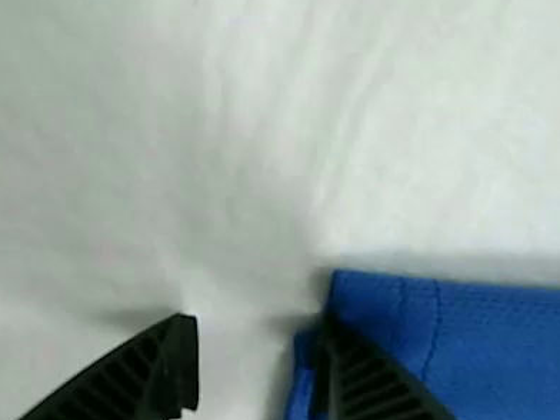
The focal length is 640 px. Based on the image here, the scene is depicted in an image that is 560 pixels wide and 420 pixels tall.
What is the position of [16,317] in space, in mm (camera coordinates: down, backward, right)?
(21, -122, -52)

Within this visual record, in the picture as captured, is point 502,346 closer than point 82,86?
No

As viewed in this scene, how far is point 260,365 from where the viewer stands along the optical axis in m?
0.133

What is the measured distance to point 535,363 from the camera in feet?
0.429

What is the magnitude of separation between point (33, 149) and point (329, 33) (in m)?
0.053

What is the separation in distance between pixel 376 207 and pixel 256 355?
0.129 ft

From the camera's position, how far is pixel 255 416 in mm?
137

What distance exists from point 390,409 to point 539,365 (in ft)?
0.149

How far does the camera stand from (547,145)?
0.118 metres

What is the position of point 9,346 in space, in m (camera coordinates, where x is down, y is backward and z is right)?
(0.027, -0.124, -0.054)

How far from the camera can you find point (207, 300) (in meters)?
0.125

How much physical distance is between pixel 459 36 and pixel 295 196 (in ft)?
0.122

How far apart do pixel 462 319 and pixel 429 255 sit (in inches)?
0.56

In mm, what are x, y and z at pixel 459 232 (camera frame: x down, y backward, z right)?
(4, -124, 33)

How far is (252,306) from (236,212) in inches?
0.81

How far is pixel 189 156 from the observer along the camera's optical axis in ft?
0.365

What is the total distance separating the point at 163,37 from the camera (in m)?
0.104

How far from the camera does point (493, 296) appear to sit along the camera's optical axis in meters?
0.126

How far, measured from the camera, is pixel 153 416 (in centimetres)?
10.7
